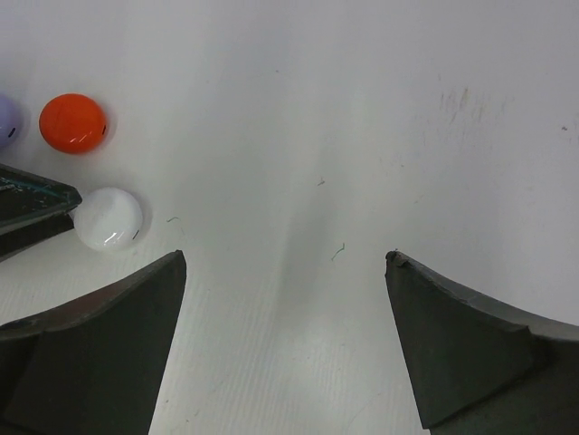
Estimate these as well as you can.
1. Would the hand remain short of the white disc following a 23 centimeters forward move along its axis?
no
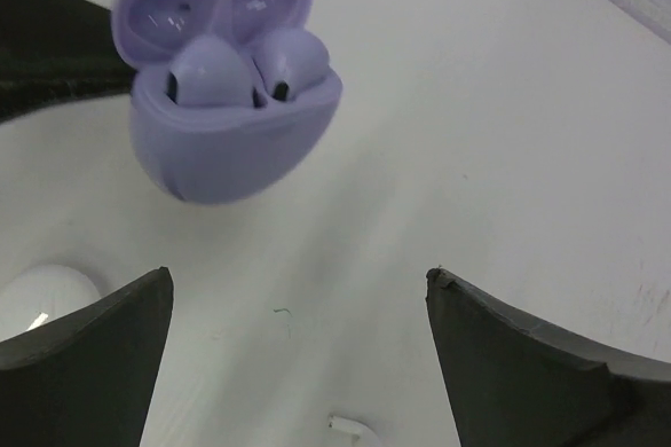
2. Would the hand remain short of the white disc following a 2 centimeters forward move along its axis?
yes
